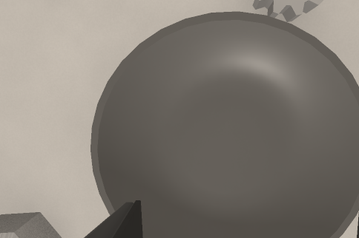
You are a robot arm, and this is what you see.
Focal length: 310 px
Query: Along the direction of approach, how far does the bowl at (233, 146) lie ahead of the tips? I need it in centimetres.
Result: 4.8cm
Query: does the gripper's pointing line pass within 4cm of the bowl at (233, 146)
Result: Yes
